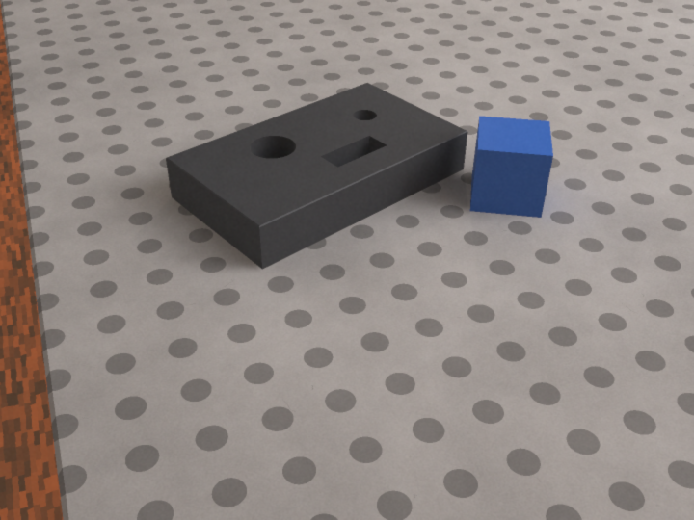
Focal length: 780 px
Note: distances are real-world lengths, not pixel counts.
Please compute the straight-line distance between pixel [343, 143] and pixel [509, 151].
8 cm.
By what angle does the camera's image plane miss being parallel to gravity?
38°.
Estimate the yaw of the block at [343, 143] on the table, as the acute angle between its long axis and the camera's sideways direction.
41°.
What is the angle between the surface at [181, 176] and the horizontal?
89°.
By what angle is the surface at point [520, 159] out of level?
90°.
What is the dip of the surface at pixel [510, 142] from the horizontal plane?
0°.
